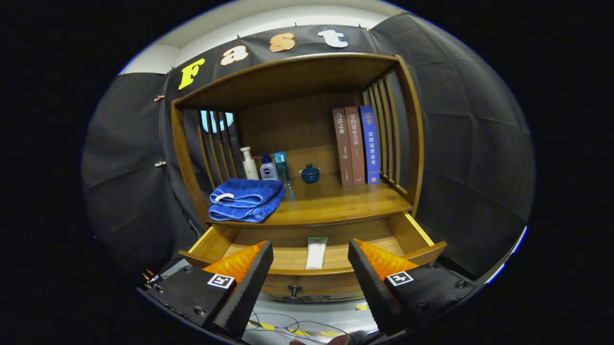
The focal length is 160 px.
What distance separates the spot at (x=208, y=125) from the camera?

About 40.2 centimeters.

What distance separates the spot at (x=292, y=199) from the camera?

About 44.0 centimeters.

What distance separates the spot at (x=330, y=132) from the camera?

About 58.1 centimeters.

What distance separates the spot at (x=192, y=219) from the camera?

About 107.3 centimeters.

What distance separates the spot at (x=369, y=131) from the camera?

About 40.6 centimeters.

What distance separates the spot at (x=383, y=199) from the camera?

About 35.5 centimeters.

